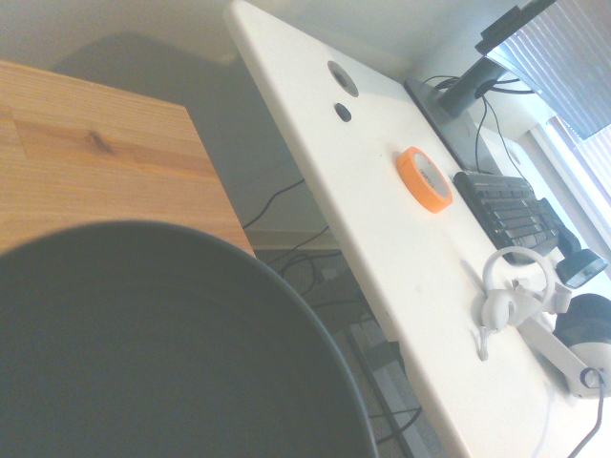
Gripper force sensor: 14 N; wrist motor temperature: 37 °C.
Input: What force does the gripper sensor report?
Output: 14 N.
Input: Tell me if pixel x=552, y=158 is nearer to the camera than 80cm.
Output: no
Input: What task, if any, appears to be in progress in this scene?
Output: No clear task is evident.
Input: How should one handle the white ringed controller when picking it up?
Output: Grip its handle gently and steadily.
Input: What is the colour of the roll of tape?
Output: The roll of tape is orange.
